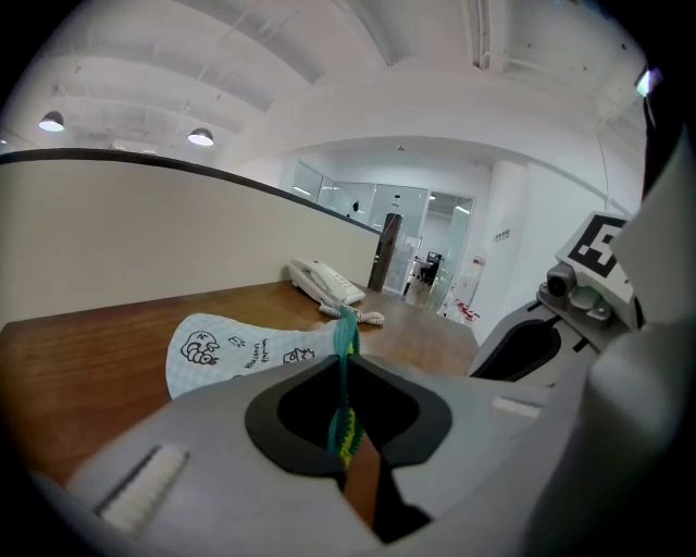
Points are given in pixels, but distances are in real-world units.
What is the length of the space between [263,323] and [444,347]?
1.287ft

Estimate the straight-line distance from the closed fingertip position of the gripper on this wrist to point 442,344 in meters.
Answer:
0.341

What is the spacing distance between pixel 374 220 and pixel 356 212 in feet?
1.836

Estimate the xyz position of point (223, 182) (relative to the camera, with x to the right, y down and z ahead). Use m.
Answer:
(-0.255, -0.199, 0.272)

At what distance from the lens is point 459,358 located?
0.960 feet

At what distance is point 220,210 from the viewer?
0.949ft

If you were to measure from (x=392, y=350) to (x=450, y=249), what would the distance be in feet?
12.241

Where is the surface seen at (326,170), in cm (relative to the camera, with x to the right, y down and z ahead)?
(-46.3, -279.3, 387.5)

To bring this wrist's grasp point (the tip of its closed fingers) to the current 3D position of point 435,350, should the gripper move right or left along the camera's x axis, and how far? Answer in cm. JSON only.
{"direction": "right", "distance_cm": 19.0}

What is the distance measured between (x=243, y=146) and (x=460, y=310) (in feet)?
17.858

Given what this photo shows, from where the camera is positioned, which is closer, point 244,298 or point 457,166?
point 244,298

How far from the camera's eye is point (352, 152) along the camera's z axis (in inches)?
142.06

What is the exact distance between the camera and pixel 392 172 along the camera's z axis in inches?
130.37

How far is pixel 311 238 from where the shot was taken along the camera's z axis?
0.568 m

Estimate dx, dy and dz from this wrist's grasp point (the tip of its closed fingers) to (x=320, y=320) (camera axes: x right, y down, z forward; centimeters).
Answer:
(-6.0, 4.2, 23.3)

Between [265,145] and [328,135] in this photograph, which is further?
[265,145]

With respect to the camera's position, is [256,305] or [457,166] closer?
[256,305]

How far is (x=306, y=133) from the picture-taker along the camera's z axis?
215.1 centimetres

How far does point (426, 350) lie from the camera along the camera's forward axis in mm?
308

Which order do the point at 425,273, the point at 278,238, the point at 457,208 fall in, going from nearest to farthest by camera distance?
the point at 278,238 → the point at 457,208 → the point at 425,273

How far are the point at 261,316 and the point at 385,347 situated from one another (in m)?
0.250

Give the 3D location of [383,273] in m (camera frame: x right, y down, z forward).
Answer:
(0.434, -0.028, 1.798)

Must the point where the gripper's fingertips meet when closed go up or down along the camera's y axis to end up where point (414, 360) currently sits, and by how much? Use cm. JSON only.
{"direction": "down", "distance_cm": 10.3}

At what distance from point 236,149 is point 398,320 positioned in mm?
5245

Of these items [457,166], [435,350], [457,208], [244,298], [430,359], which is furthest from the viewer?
[457,208]

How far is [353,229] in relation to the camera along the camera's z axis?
2.647 ft

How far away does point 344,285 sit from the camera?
0.497 metres
